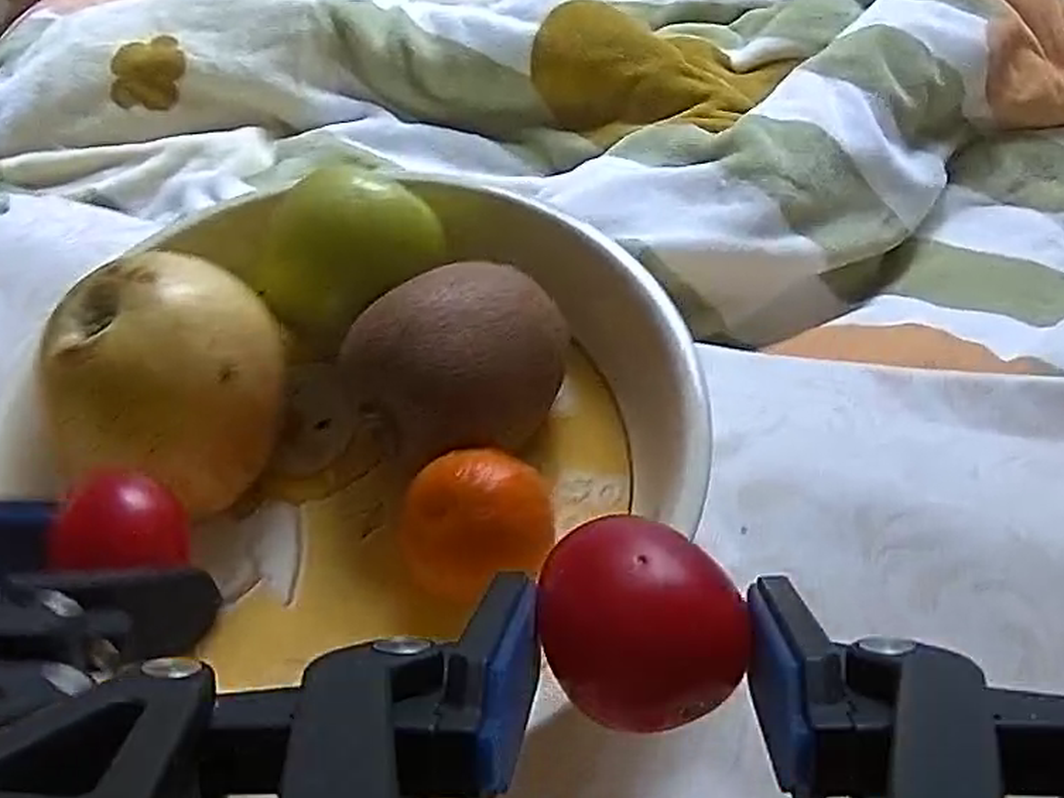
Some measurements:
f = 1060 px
Query: Determine the distance from the green apple at (349,230) to the bowl at (623,319). I need it in cm.
Result: around 7.9 cm
Query: What distance is the bowl from the camera at? I need it in cm.
Result: around 28.9 cm
Query: Find the depth of the green apple at (349,230). I need it in cm.
Result: around 28.0 cm
Query: I'm about to grab the tomato at (639,619). How wide is it? I need it in cm.
Result: around 2.5 cm
